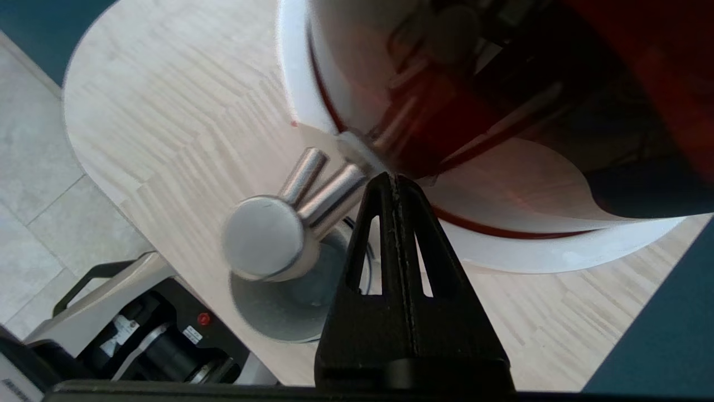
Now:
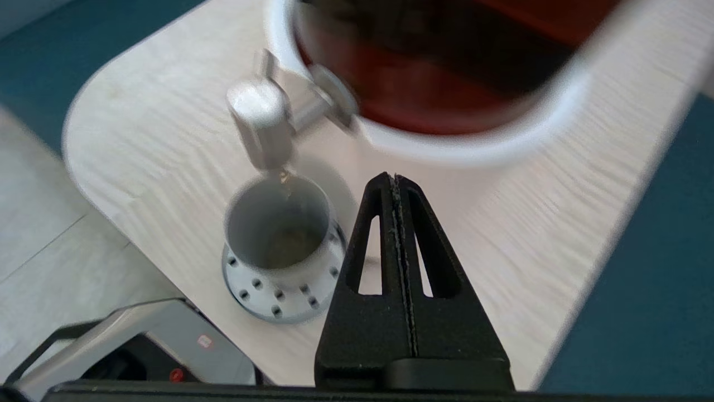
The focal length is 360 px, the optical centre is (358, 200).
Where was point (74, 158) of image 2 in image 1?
[74, 133]
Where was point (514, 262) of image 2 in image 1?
[560, 280]
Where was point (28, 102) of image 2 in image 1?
[35, 36]
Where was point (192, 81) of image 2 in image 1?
[200, 38]
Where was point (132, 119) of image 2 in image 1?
[134, 86]
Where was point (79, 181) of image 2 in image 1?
[82, 160]
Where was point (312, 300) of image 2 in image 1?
hidden
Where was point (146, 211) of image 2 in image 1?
[155, 199]
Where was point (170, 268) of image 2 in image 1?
[183, 264]
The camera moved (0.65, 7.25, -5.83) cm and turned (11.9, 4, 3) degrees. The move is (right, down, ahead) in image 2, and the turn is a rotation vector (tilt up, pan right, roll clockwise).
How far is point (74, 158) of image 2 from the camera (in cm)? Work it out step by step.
In image 1: (74, 133)
Lens distortion: small
Corrected for the turn = (74, 133) rotated by (-11.9, -4, -3) degrees = (34, 223)
Disparity in y = 223 - 158 = 65 px
Pixels from centre = 223 - 200 = 23 px
Depth = (focal length * move down - pixels from centre * move ahead) / disparity = (360 * 7.25 - 23 * (-5.83)) / 65 = (2610 - (-134.09)) / 65 = 2744.09 / 65 = 42.2 cm
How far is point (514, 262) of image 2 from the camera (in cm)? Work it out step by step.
In image 1: (560, 280)
Lens distortion: small
Corrected for the turn = (560, 280) rotated by (-11.9, -4, -3) degrees = (546, 348)
Disparity in y = 348 - 262 = 86 px
Pixels from centre = 348 - 200 = 148 px
Depth = (focal length * move down - pixels from centre * move ahead) / disparity = (360 * 7.25 - 148 * (-5.83)) / 86 = (2610 - (-862.84)) / 86 = 3472.84 / 86 = 40.4 cm
